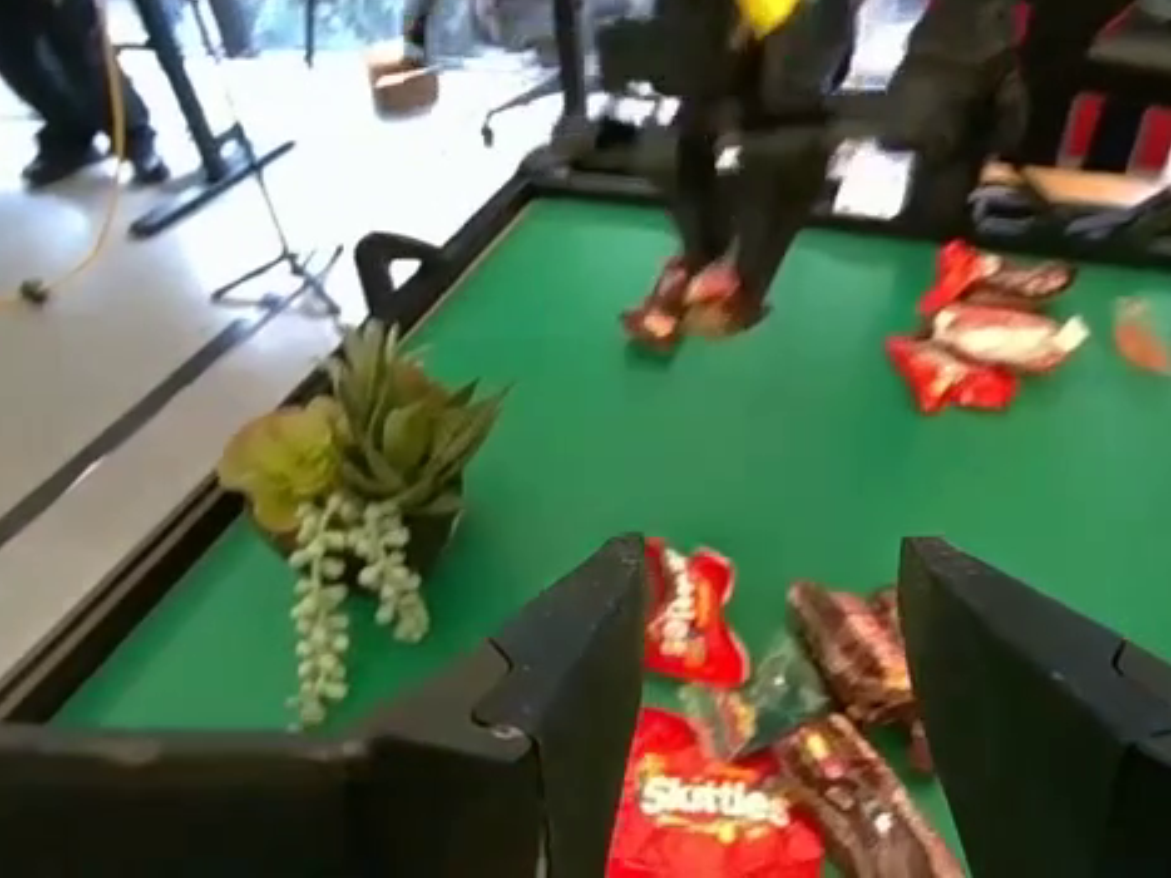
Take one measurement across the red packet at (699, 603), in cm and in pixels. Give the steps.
Actual span ≈ 5.9 cm
Edges: (697, 680), (701, 549)
Apparent span = √((701 − 697)² + (680 − 549)²) = 131 px
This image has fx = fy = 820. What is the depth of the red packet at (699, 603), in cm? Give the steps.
Distance from the camera = focal length × actual span ÷ apparent span = 820 × 5.9 ÷ 131 = 36.9 cm
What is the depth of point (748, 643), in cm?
38.1
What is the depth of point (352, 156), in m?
2.906
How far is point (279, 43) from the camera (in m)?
3.398
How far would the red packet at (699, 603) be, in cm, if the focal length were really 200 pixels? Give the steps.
Distance from the camera = focal length × actual span ÷ apparent span = 200 × 5.9 ÷ 131 = 9.0 cm
